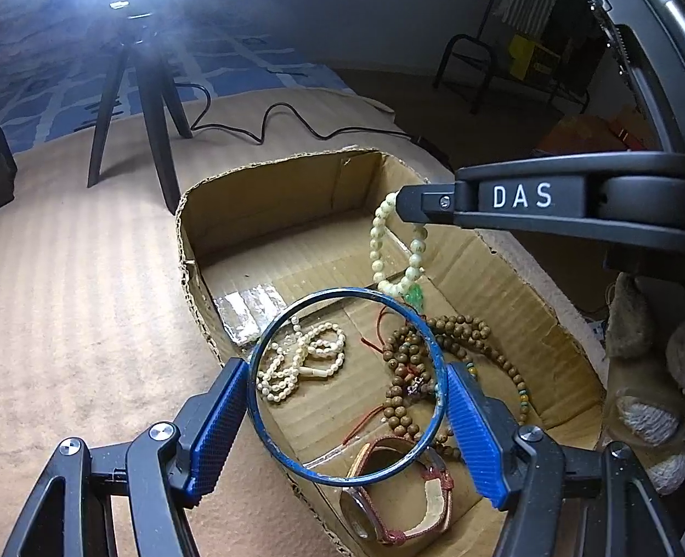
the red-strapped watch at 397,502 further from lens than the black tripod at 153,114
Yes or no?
No.

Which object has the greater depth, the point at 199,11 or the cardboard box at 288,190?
The point at 199,11.

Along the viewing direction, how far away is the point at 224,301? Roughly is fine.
21cm.

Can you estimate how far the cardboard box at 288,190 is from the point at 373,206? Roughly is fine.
8cm.

